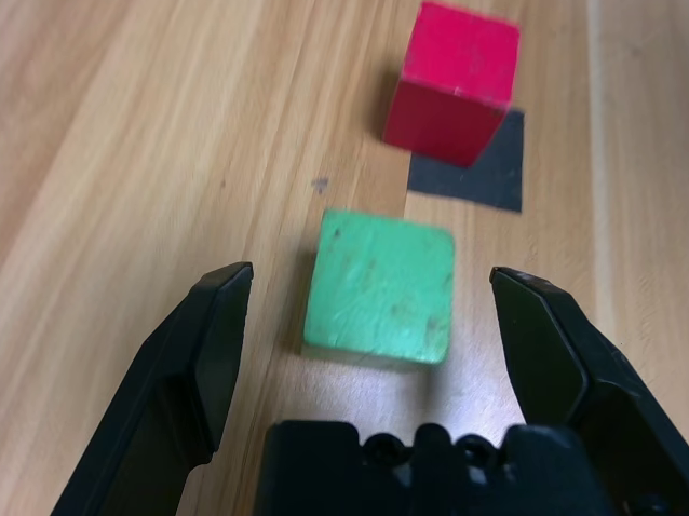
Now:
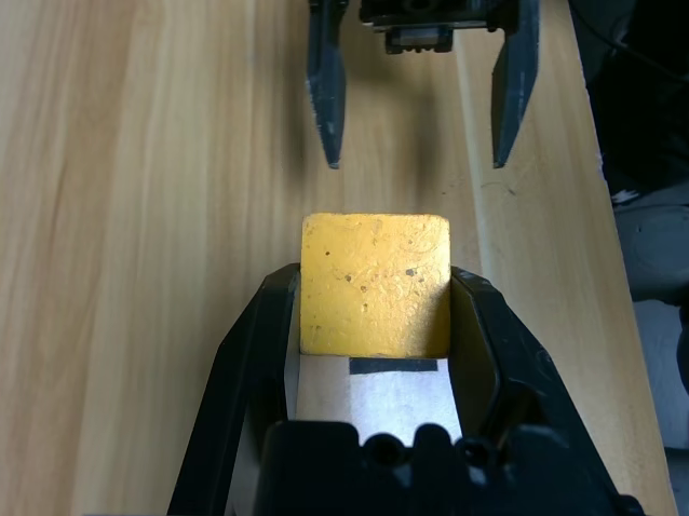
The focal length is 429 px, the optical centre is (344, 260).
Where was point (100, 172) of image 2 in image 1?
out of view
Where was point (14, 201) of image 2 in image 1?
out of view
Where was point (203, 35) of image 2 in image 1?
out of view
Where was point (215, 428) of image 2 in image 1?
on the gripper
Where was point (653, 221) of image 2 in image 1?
out of view
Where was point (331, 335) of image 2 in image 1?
moved
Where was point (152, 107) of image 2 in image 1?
out of view
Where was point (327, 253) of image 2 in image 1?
moved
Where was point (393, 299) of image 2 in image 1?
moved
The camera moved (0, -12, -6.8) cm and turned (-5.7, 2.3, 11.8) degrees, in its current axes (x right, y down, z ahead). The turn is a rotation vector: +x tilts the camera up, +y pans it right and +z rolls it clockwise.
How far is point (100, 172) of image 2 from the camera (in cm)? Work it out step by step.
Same point in image 1: out of view, so can't triangulate
Depth by eye: about 23.6 cm
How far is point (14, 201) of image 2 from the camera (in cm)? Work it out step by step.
Same point in image 1: out of view, so can't triangulate
Depth by eye: about 22.8 cm
